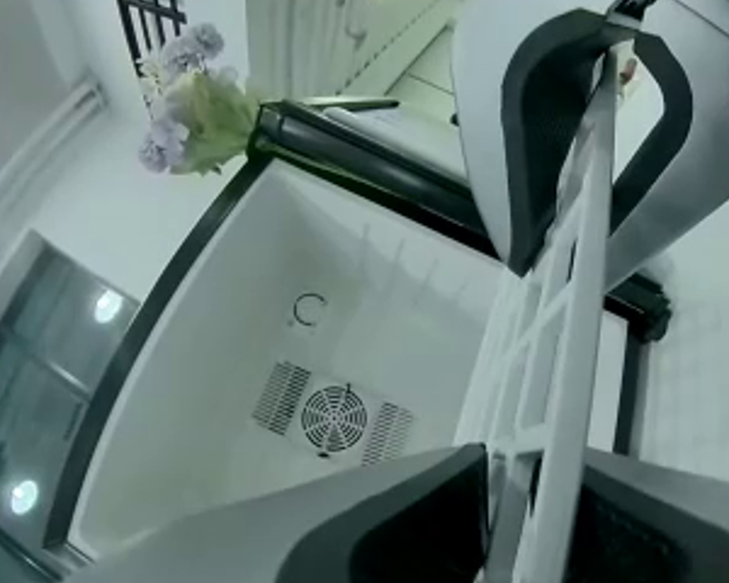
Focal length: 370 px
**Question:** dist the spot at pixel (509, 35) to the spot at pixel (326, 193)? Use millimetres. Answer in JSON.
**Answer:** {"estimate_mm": 305}

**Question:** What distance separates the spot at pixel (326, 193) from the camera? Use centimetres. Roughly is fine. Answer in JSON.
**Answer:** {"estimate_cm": 38}

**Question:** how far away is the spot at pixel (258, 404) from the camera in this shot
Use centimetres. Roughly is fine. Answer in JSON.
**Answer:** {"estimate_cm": 50}

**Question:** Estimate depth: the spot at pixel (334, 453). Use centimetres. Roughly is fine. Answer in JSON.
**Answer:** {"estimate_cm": 48}

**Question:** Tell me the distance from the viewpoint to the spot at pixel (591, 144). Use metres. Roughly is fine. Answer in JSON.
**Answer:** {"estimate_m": 0.10}

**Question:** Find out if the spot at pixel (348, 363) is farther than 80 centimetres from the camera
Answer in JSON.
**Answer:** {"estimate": false}

